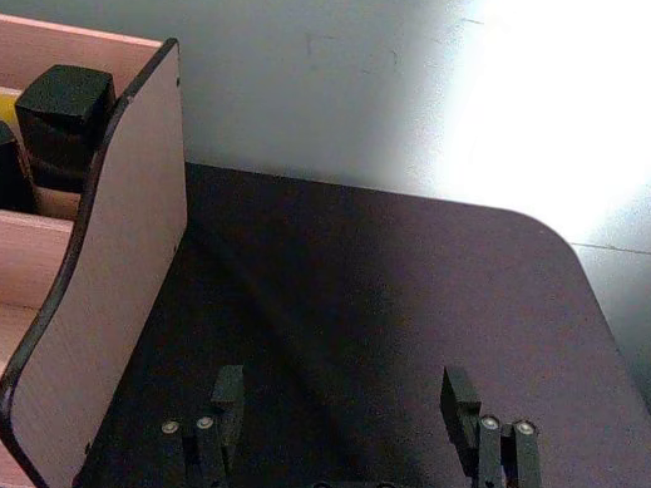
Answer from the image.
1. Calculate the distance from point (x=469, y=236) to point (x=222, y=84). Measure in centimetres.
22.8 centimetres
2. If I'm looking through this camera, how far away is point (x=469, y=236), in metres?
0.396 metres
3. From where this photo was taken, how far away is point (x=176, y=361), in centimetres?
27.8 centimetres
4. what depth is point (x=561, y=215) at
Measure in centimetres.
46.7 centimetres
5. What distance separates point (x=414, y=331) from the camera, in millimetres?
322 millimetres
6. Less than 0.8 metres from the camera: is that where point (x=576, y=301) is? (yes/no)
Yes
